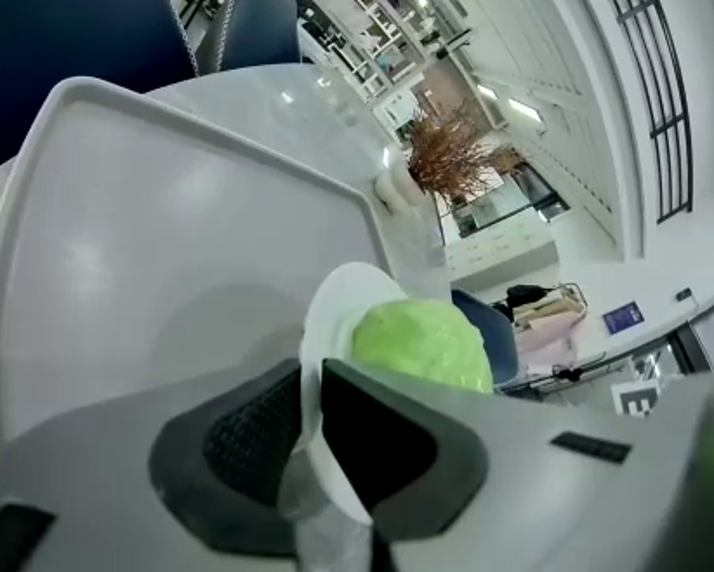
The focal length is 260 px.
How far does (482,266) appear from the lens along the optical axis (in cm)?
396.3

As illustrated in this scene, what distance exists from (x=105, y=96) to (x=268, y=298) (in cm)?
20.3

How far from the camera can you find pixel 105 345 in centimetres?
10.2

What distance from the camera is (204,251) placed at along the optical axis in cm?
16.5

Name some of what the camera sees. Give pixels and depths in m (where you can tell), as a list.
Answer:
- tray (103,249): 0.108 m
- vegetable (419,343)
- plate (337,308)

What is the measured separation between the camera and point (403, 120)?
15.483ft

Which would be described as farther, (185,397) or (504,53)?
(504,53)

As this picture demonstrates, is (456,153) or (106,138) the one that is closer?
(106,138)

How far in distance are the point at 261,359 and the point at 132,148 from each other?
0.18 m

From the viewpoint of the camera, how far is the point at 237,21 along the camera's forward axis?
0.950 feet

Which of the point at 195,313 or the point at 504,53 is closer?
the point at 195,313

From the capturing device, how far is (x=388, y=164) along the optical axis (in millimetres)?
682

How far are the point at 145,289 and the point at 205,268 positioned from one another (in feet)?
0.15

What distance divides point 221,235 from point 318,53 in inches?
115.56

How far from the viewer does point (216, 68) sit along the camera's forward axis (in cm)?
30.2

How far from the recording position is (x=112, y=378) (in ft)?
0.33

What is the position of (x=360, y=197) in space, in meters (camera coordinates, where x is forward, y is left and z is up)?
(0.376, -0.007, 0.130)

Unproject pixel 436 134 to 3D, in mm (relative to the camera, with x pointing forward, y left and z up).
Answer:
(394, -142, 246)
